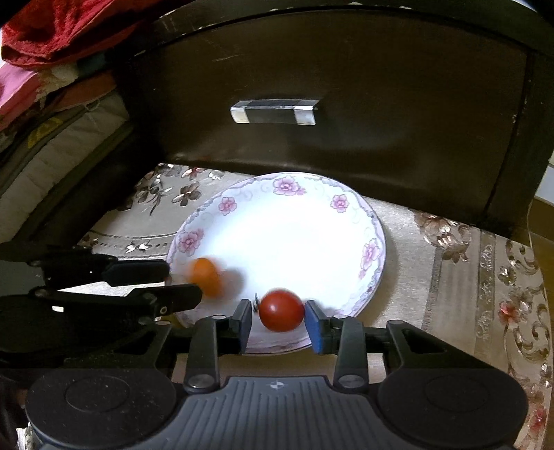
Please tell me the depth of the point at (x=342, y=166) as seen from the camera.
9.9 in

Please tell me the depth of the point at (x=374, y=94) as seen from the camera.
7.0 in

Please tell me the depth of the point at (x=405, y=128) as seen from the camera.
7.4 in

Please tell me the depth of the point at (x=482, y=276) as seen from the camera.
6.8 in

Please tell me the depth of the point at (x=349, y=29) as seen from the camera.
5.6 in

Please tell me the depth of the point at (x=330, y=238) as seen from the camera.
8.8 in

